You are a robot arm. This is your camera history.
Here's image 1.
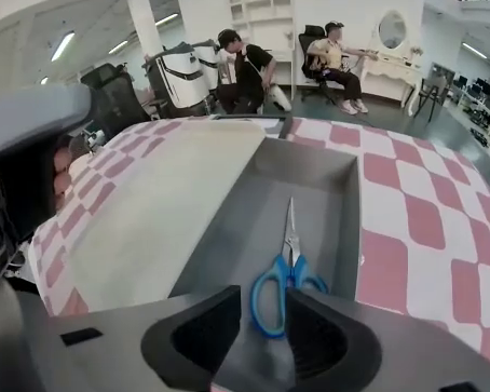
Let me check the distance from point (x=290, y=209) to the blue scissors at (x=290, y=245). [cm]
4.8 centimeters
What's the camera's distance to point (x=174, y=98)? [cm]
206.5 centimeters
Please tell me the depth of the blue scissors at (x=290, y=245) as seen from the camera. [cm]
16.4 centimeters
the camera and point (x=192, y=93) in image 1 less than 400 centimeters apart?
yes
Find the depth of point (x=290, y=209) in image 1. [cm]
19.6 centimeters
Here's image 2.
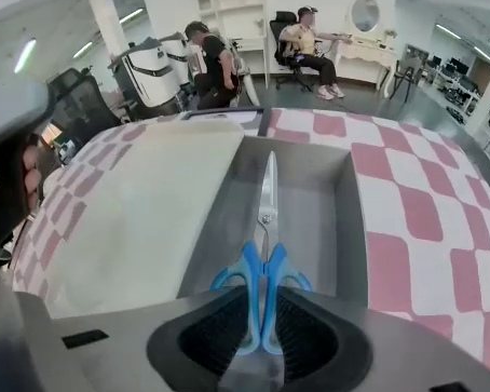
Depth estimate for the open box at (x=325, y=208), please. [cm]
17.6 centimeters
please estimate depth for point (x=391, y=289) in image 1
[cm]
11.2 centimeters
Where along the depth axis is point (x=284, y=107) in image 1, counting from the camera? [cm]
194.8 centimeters
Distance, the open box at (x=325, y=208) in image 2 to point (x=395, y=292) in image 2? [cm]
11.8 centimeters
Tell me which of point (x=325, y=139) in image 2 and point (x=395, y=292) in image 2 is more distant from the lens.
point (x=325, y=139) in image 2
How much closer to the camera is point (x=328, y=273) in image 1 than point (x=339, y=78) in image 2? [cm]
203.8 centimeters
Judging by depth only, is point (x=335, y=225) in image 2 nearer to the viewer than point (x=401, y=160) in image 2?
yes
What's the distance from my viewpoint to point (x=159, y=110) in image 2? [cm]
199.1 centimeters
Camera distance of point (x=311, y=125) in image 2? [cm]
28.6 centimeters
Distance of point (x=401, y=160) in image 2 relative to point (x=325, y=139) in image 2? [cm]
13.8 centimeters
